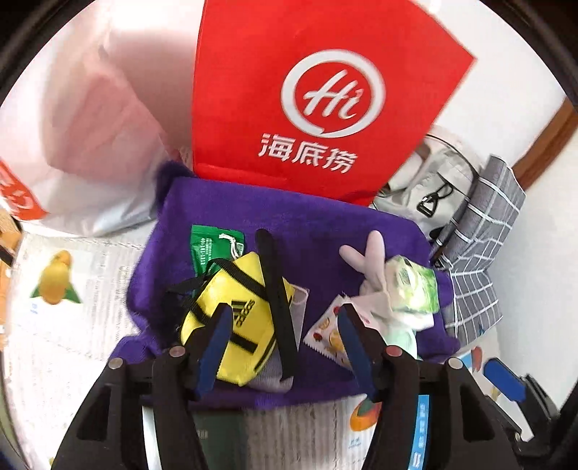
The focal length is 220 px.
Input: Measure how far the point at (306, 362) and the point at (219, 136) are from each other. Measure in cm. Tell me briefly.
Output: Roughly 22.2 centimetres.
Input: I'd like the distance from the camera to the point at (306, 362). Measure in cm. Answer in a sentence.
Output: It's 18.9 centimetres away.
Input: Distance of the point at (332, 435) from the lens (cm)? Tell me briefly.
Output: 16.4 centimetres, roughly.
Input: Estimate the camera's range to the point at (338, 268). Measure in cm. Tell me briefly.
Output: 24.8 centimetres from the camera.
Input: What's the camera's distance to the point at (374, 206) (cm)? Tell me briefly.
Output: 33.2 centimetres from the camera.
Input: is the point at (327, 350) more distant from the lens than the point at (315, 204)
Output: no
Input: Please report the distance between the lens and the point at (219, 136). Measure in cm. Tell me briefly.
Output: 17.5 centimetres.
